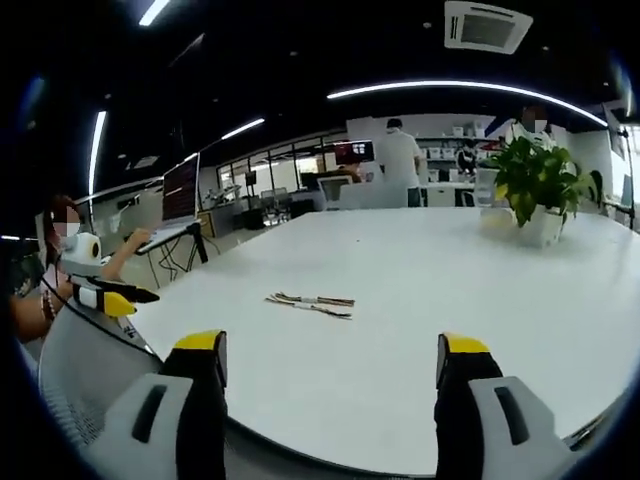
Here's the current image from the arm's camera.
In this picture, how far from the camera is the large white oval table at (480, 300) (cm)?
28.4
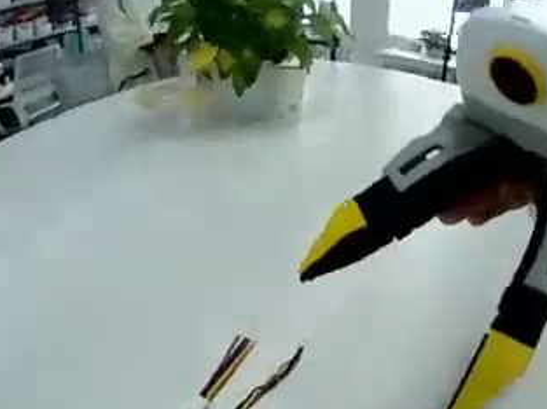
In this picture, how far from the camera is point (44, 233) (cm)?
39.4
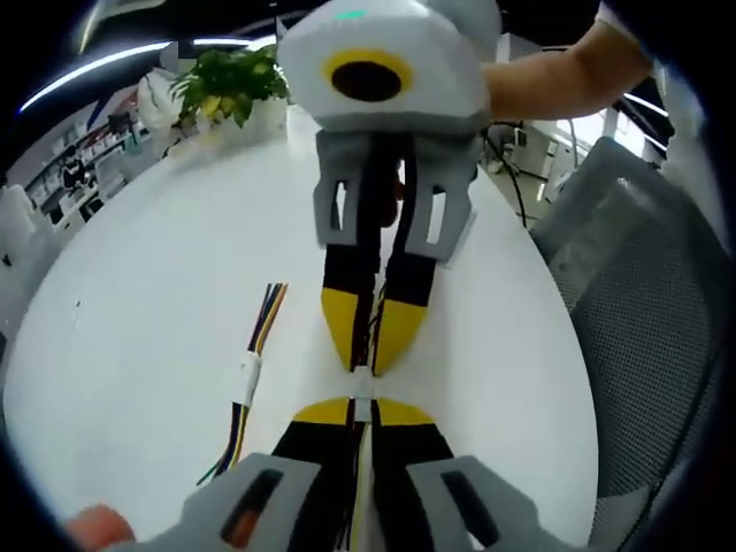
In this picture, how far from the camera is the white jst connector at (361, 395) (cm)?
12.4
